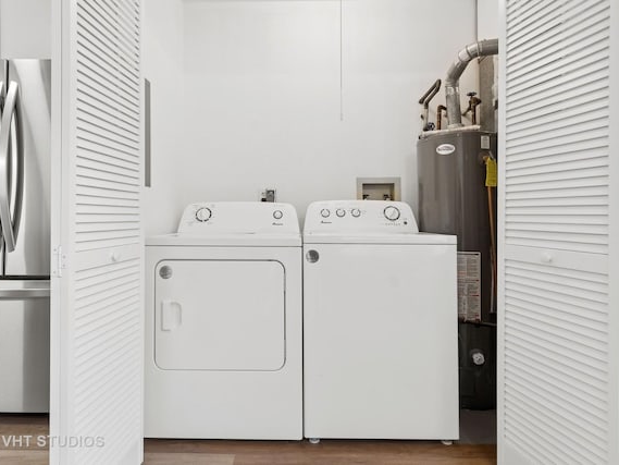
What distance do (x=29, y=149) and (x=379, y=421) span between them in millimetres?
1935

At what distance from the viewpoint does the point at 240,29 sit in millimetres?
2598

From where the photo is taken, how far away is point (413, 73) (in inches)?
103

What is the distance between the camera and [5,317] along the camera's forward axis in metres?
1.86

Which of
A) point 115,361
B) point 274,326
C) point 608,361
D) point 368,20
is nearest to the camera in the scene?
point 608,361

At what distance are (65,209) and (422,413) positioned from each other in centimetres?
159

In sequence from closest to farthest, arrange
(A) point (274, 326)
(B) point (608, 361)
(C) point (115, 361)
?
1. (B) point (608, 361)
2. (C) point (115, 361)
3. (A) point (274, 326)

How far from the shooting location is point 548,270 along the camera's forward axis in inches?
55.2

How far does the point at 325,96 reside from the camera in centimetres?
261

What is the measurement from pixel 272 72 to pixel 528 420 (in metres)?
2.21

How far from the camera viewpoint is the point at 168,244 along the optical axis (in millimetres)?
1826

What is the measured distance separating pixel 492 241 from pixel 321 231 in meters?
0.87

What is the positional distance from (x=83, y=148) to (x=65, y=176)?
0.13 metres

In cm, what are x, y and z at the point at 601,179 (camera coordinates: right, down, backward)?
(80, -15, -119)

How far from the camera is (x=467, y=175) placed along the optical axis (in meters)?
2.18

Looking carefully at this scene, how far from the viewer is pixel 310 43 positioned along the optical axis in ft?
8.57

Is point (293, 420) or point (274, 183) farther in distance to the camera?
point (274, 183)

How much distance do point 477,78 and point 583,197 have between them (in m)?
1.61

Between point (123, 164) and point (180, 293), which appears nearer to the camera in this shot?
point (123, 164)

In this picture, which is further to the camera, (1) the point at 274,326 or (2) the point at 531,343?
(1) the point at 274,326

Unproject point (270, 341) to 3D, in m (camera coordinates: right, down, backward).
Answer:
(-0.17, 0.47, -1.83)

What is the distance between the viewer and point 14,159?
1806 millimetres

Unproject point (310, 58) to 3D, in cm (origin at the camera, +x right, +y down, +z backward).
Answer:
(1, -107, -261)
